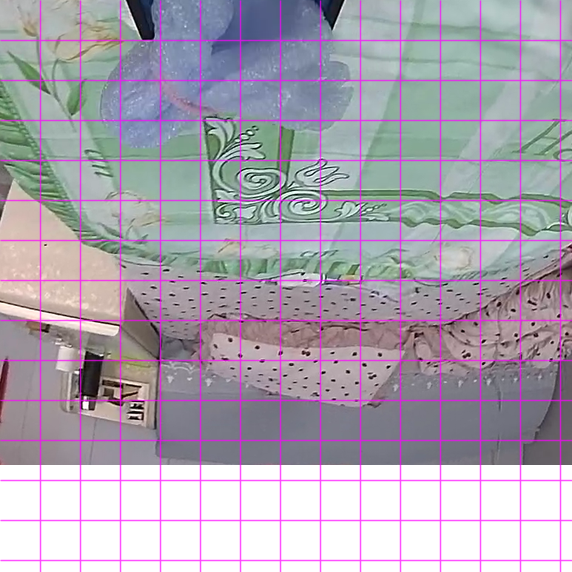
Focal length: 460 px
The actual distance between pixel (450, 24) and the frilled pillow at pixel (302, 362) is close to 144.8 centimeters.
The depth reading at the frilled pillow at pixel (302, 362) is 163.5 centimeters.
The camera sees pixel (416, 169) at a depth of 56.5 centimeters.
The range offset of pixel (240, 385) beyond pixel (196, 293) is 62.6 centimeters.
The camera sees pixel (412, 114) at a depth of 46.2 centimeters.
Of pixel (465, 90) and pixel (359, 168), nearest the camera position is pixel (465, 90).
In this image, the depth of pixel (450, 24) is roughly 34.5 centimeters.
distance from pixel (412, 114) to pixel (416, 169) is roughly 11.7 centimeters
